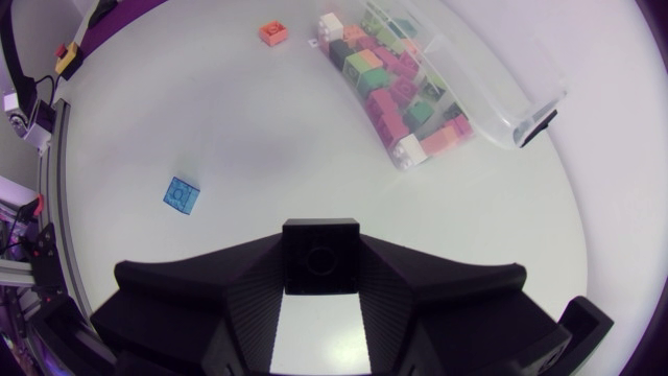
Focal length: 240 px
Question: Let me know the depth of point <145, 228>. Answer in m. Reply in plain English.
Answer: Point <145, 228> appears at a camera distance of 0.227 m.

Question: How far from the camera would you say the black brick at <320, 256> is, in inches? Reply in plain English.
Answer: Along the camera's viewing axis, the black brick at <320, 256> is 3.7 in out.

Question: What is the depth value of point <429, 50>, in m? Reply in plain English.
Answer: Point <429, 50> sits 0.112 m from the camera.

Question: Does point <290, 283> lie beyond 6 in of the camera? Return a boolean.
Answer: False

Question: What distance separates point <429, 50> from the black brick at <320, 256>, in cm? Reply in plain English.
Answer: The direct distance between point <429, 50> and the black brick at <320, 256> works out to 12.2 cm.

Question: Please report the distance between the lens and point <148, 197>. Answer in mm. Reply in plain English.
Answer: The depth of point <148, 197> is 238 mm.

